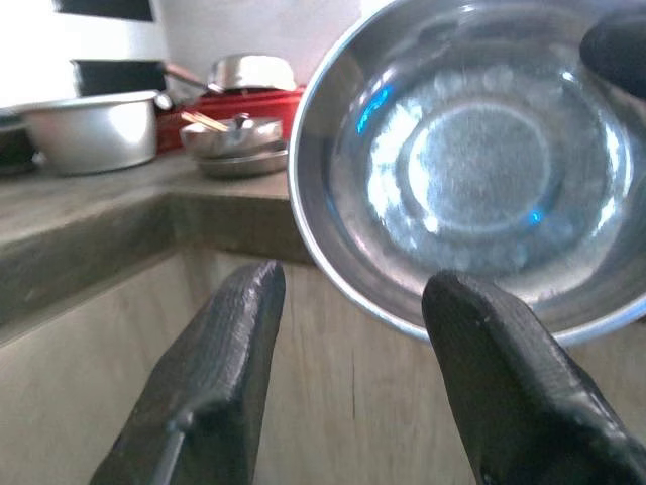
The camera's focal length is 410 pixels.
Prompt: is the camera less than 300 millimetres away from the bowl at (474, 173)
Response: yes

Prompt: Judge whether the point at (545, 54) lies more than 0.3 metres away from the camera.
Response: no

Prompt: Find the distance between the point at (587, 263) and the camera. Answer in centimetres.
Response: 14.4 centimetres

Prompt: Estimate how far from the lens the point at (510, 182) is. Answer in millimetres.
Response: 168 millimetres

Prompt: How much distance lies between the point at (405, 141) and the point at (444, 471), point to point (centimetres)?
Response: 51.3 centimetres

